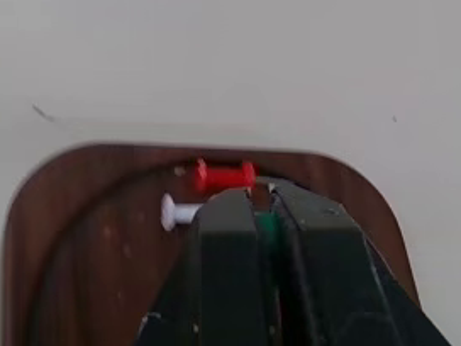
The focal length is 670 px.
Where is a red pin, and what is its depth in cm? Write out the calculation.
Pixel: (207, 178)
Opposite edges: (194, 176), (255, 176)
Apparent span = 255 − 194 = 61 px
Real span ≈ 1.4 cm
Distance from the camera = focal length × real span / apparent span = 670 × 1.4 / 61 = 15.4 cm
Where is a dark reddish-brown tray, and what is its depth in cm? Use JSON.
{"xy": [87, 255], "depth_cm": 13.0}
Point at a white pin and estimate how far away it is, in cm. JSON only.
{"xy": [173, 212], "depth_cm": 13.8}
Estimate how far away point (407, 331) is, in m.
0.07
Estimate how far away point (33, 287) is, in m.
0.12
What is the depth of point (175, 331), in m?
0.07
